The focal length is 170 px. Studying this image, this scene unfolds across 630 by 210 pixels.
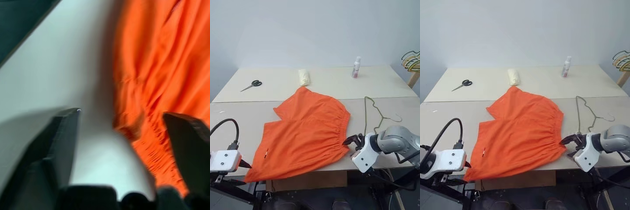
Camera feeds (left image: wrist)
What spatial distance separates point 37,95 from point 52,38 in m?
0.03

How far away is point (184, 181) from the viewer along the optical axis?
0.08 meters

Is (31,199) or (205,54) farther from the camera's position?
(205,54)

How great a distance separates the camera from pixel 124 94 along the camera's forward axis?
3.78 inches

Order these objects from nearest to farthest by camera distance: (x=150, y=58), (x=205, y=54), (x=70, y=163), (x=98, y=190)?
(x=98, y=190) → (x=70, y=163) → (x=150, y=58) → (x=205, y=54)

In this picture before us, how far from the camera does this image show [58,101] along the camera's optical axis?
0.11 m

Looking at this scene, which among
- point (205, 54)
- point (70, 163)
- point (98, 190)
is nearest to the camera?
point (98, 190)

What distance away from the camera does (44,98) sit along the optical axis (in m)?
0.10

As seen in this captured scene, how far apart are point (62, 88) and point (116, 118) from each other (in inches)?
1.50

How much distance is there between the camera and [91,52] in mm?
108

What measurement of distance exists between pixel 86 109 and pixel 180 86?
8.4 cm

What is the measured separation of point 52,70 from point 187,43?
0.352ft

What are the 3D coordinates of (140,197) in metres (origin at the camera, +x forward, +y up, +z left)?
(0.061, -0.033, -0.013)

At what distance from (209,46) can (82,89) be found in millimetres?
120

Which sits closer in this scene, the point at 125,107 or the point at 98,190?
the point at 98,190

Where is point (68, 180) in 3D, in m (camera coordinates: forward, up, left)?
(0.077, -0.034, 0.016)

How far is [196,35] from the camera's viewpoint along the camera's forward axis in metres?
0.14

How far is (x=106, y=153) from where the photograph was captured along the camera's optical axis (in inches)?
5.21

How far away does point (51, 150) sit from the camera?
6.4cm

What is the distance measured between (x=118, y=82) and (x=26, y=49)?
0.174 ft

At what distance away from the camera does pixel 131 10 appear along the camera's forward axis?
0.10 m

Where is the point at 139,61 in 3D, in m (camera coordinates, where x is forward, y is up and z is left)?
(0.107, 0.028, -0.022)
